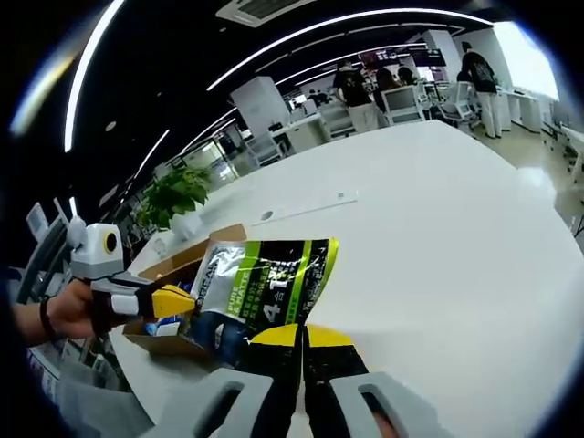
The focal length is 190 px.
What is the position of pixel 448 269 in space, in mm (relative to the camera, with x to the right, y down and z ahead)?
(188, 46, 190)

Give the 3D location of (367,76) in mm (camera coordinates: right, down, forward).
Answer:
(905, -2144, 1853)

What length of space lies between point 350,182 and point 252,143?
3.08 metres

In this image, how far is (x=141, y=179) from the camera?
170.20 inches

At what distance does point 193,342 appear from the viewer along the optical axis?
148 mm

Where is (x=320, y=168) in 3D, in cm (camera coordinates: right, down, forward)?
(7.1, -23.1, 65.1)

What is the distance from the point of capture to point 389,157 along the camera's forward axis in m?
0.50

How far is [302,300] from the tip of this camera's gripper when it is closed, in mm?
13

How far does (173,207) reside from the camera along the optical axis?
609 millimetres

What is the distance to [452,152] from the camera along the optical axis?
14.69 inches

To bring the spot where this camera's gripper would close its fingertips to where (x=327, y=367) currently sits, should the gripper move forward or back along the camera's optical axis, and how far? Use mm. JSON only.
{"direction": "back", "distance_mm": 63}

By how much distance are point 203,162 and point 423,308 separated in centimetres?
621.7

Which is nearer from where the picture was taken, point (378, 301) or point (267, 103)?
point (378, 301)

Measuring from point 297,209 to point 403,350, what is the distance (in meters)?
0.40

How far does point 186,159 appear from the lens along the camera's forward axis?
4908mm

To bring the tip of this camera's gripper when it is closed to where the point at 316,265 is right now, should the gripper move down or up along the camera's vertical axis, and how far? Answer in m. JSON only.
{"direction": "up", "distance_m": 0.031}

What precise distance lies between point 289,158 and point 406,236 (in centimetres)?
85.8

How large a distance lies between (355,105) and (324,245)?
2.63 m

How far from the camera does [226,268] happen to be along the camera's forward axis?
0.18 meters

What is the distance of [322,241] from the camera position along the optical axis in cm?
15.2

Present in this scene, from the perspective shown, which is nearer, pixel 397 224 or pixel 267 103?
pixel 397 224

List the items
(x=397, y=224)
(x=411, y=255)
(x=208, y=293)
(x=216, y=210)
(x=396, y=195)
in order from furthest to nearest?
1. (x=216, y=210)
2. (x=396, y=195)
3. (x=397, y=224)
4. (x=411, y=255)
5. (x=208, y=293)

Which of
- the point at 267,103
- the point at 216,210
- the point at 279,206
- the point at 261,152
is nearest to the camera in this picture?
the point at 279,206

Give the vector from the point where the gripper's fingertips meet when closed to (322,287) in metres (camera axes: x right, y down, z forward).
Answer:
(0.004, -0.017, 0.006)

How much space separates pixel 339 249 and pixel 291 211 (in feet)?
0.71

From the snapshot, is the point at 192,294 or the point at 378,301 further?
the point at 378,301

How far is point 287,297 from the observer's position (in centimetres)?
13.9
